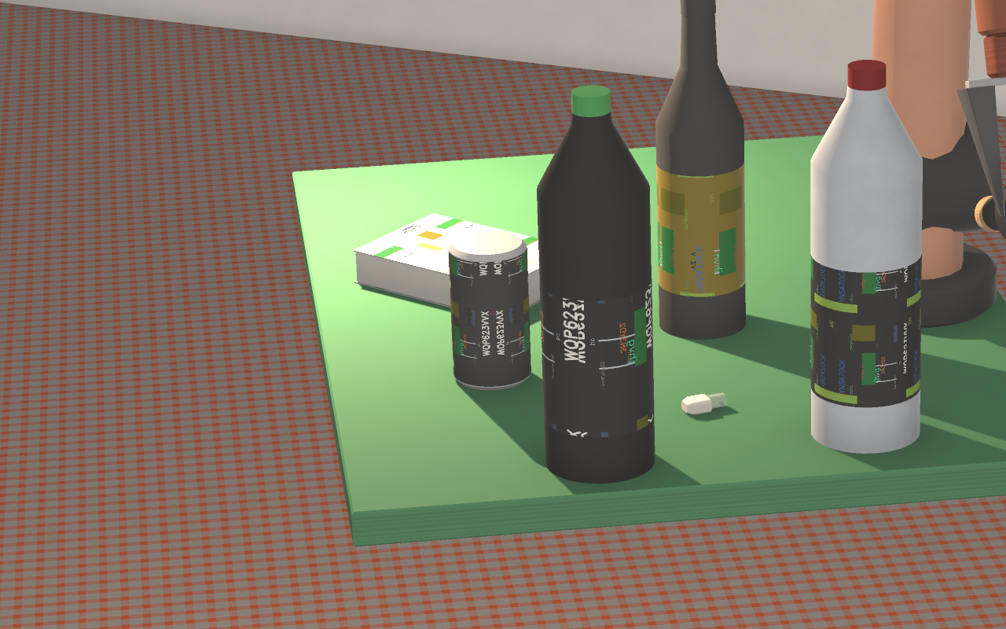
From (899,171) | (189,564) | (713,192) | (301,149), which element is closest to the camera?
(899,171)

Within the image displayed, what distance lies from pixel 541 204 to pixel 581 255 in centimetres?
5.1

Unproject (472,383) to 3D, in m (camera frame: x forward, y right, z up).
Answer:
(2.959, -0.025, -0.058)

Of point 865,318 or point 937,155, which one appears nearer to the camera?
point 865,318

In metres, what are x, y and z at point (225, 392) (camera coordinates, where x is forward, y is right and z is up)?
(5.340, -0.422, -0.119)

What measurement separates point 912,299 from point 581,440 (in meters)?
0.286

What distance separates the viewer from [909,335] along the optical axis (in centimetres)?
279.1

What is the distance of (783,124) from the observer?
21.112 ft

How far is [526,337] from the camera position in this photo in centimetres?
296.1

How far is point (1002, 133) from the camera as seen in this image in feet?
20.826

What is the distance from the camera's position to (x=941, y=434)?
9.330 ft

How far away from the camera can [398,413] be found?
2921mm

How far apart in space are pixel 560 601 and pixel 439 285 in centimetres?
155.4

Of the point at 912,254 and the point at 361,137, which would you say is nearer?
the point at 912,254

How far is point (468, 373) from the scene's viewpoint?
2958 millimetres

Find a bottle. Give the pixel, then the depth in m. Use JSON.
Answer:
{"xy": [866, 273], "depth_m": 2.757}

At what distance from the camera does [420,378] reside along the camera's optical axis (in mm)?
2990

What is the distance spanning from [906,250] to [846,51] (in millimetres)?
3809
